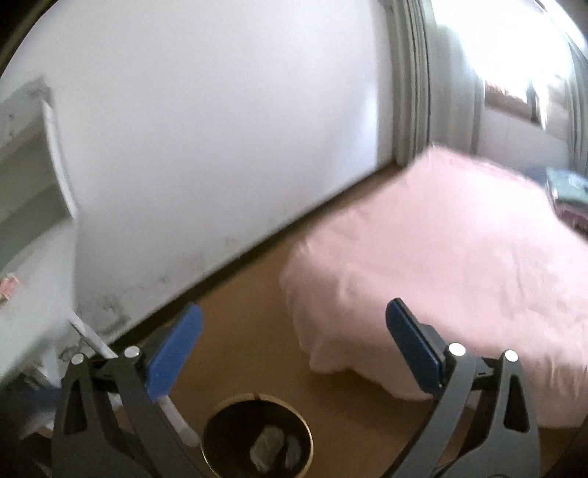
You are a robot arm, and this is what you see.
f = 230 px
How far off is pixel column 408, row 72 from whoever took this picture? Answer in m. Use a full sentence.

Pixel column 408, row 72 sits 1.592 metres from the camera.

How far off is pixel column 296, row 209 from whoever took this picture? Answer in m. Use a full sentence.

Pixel column 296, row 209 sits 1.387 metres from the camera.

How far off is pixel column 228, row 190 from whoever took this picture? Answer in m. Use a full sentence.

Pixel column 228, row 190 sits 0.976 metres from the camera.

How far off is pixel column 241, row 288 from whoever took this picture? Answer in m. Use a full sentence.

Pixel column 241, row 288 sits 1.041 metres from the camera.

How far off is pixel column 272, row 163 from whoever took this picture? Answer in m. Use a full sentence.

Pixel column 272, row 163 sits 1.107 metres from the camera.

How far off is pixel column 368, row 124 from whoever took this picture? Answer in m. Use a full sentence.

Pixel column 368, row 124 sits 1.648 metres from the camera.

